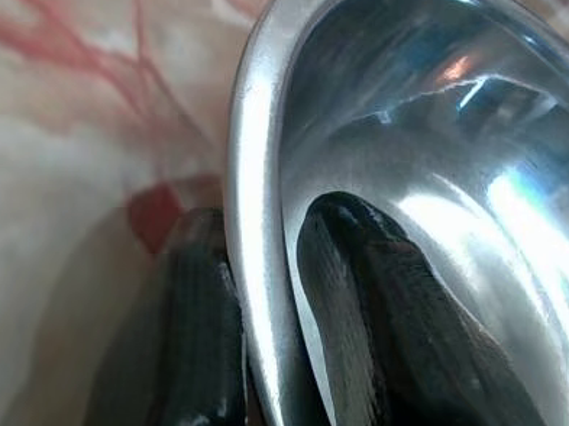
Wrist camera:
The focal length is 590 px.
**Question:** Give the range difference of the surface at column 42, row 362 relative to the surface at column 144, row 303.
**Answer:** 29mm.

**Question:** What distance is the surface at column 212, row 294 from the camera at?
**Answer:** 69mm.

**Question:** Which of the surface at column 487, row 355 and the surface at column 70, row 303 is the camera farther from?
**Answer:** The surface at column 70, row 303.

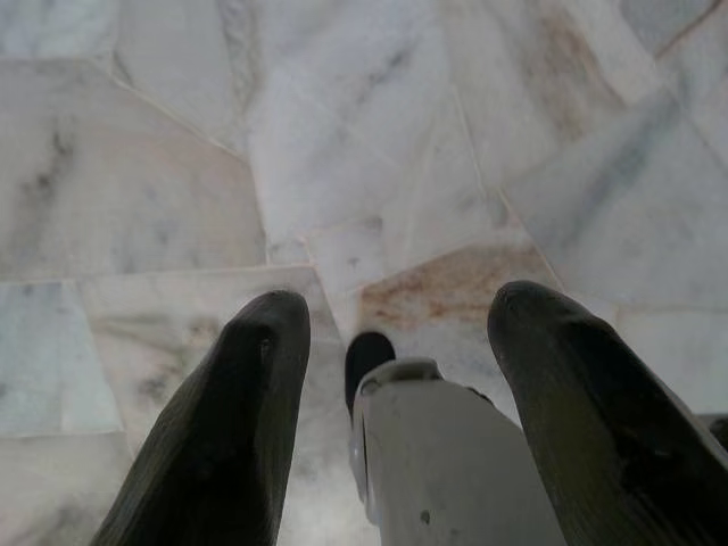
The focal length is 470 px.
**Question:** What distance is the surface at column 491, row 258 from the camera at?
**Answer:** 672mm.

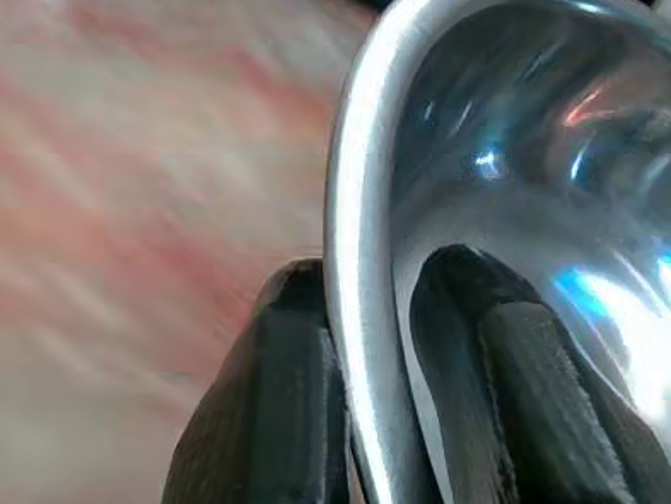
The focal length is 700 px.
**Question:** What distance is the surface at column 5, row 144 from the camera at?
**Answer:** 278mm.

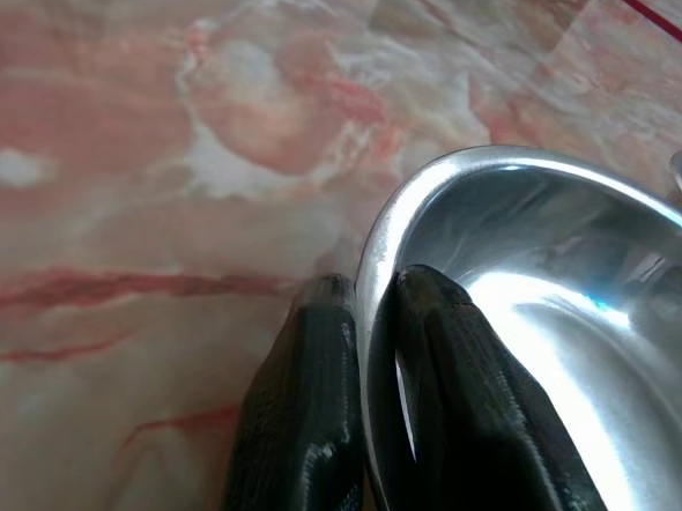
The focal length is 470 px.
**Question:** What distance is the surface at column 420, row 54 from the camera at?
**Answer:** 309mm.

